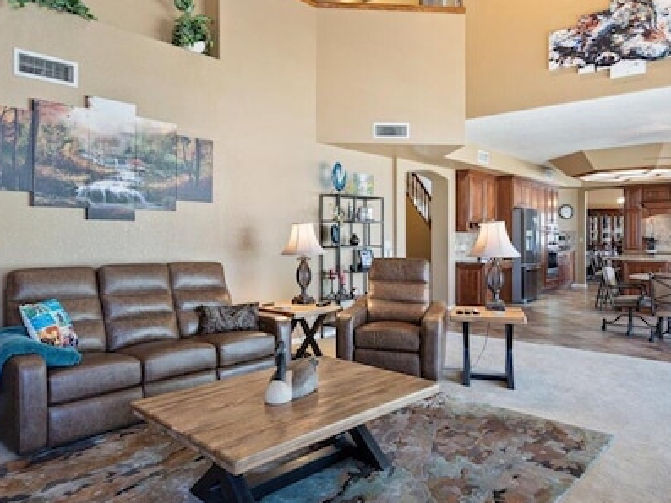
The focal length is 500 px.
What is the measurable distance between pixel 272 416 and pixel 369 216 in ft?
14.9

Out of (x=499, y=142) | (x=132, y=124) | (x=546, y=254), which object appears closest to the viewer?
(x=132, y=124)

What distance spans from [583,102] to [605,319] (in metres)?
3.05

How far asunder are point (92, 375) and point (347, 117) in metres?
4.16

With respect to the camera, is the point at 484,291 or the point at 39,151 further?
the point at 484,291

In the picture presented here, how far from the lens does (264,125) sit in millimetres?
5480

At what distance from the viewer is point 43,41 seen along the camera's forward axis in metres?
3.81

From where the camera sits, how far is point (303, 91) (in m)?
5.89

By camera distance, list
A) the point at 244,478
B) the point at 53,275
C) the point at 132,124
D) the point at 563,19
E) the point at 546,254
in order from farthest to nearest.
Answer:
the point at 546,254 > the point at 563,19 > the point at 132,124 > the point at 53,275 > the point at 244,478

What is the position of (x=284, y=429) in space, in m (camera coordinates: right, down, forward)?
(-0.21, 0.74, 2.10)

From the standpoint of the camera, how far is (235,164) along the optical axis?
5211 millimetres

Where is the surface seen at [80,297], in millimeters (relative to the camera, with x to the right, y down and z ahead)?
(-1896, 343, 3699)

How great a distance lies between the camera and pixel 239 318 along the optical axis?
4.27 meters

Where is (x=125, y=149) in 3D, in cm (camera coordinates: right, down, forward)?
(-181, -89, 428)

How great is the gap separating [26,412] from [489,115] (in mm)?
5603

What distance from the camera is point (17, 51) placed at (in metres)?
3.68

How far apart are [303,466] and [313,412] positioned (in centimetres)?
42

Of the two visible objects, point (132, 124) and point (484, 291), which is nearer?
point (132, 124)

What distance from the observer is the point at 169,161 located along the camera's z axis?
460 cm

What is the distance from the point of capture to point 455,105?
20.4 feet

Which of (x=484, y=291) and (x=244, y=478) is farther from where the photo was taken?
(x=484, y=291)

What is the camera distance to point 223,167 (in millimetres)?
5093

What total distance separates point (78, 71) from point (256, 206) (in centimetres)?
211
